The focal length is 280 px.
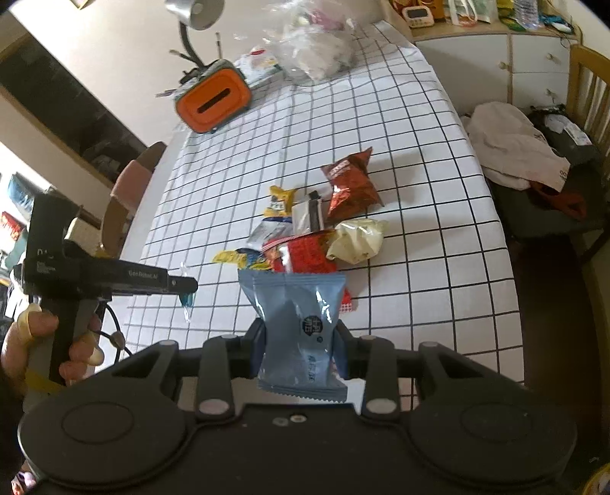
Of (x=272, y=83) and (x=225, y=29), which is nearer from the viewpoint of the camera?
(x=272, y=83)

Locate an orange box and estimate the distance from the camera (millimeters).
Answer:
(214, 101), 618 millimeters

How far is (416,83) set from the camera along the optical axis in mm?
452

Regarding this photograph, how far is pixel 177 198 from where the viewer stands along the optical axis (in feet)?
2.029

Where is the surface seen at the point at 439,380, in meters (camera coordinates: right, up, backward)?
(0.037, -0.032, -0.063)

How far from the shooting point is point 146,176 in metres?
0.851

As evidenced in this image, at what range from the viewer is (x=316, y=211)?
15.30 inches

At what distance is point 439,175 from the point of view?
0.350m

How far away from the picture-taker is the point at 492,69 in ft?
1.702

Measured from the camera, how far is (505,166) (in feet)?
1.855

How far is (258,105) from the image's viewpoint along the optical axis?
66.0cm

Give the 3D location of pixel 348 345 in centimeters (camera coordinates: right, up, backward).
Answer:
(1.8, -3.2, -10.0)

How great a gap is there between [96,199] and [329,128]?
2168mm

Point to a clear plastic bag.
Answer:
(316, 50)

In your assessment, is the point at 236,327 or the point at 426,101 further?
the point at 426,101

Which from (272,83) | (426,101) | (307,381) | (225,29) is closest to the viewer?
(307,381)

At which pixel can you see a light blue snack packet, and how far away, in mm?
(300, 324), 128 mm

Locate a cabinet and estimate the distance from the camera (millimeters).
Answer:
[495, 57], 481 millimeters

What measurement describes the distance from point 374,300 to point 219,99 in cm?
61.3

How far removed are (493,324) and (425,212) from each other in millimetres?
165

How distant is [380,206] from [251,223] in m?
0.211

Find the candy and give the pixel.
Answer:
[187,300]
